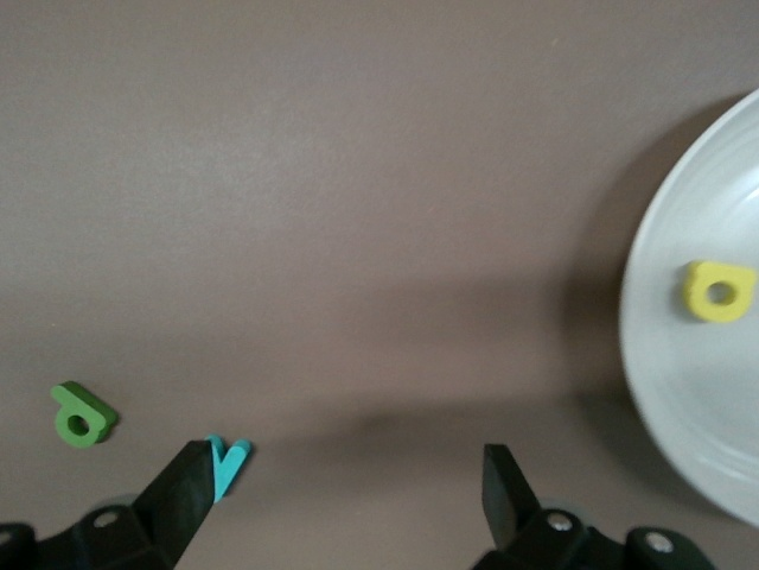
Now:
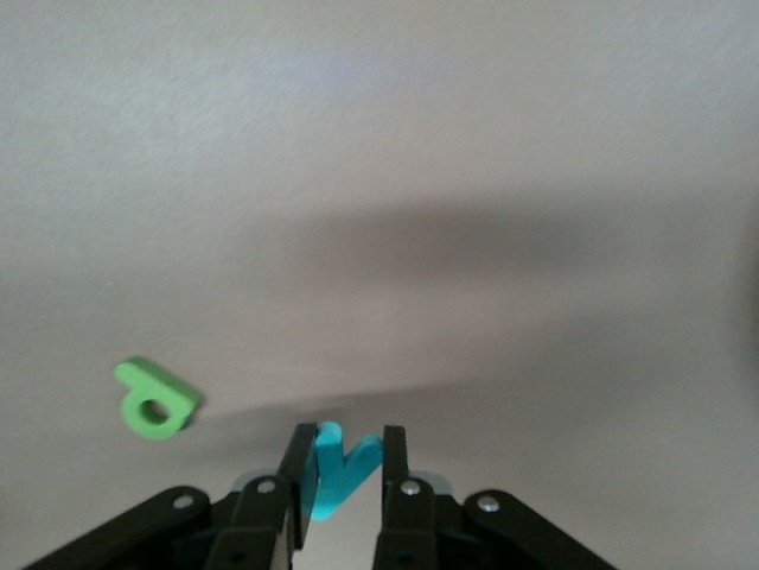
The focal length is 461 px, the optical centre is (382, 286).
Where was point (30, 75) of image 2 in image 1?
[10, 179]
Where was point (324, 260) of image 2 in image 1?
[205, 311]
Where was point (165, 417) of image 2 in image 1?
[86, 430]
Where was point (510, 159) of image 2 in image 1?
[341, 237]
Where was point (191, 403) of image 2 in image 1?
[105, 420]
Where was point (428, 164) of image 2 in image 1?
[280, 240]
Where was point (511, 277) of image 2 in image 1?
[349, 327]
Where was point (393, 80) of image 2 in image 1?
[252, 180]
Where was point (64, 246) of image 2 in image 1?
[24, 296]
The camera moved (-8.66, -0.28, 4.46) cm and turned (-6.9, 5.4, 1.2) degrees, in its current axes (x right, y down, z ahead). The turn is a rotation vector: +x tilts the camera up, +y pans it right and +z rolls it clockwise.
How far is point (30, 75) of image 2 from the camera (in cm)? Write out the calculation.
In image 1: (10, 179)
Lens distortion: small
Without the rotation = (10, 179) rotated by (6.9, -5.4, -1.2) degrees = (-87, 115)
Shift in x = -87 - 30 = -117 px
Pixels from centre = -87 - 382 = -469 px
Depth = (focal length * move right - pixels from centre * move ahead) / shift = (461 * (-8.66) - (-469) * 4.46) / (-117) = (-3992.26 - (-2091.74)) / (-117) = -1900.52 / (-117) = 16.2 cm
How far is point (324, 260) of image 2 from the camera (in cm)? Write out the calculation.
In image 1: (205, 311)
Lens distortion: small
Without the rotation = (205, 311) rotated by (6.9, -5.4, -1.2) degrees = (153, 260)
Shift in x = 153 - 324 = -171 px
Pixels from centre = 153 - 382 = -229 px
Depth = (focal length * move right - pixels from centre * move ahead) / shift = (461 * (-8.66) - (-229) * 4.46) / (-171) = (-3992.26 - (-1021.34)) / (-171) = -2970.92 / (-171) = 17.4 cm
